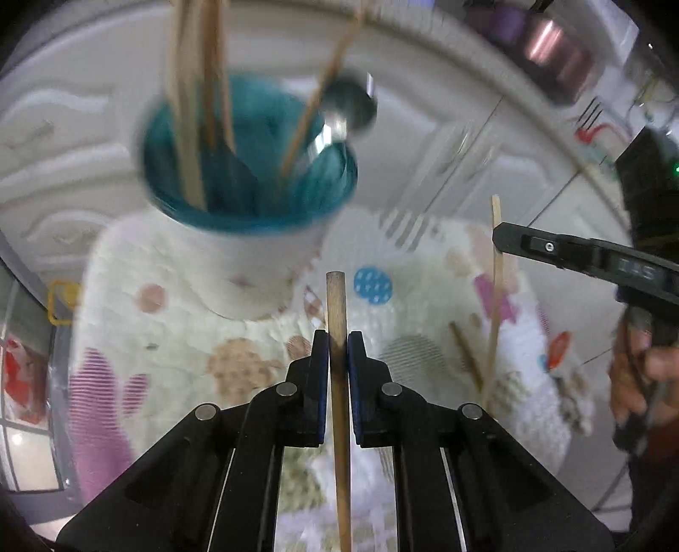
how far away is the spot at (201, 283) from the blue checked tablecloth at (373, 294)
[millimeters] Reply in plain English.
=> I can't see the blue checked tablecloth here.
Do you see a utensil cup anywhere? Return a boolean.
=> true
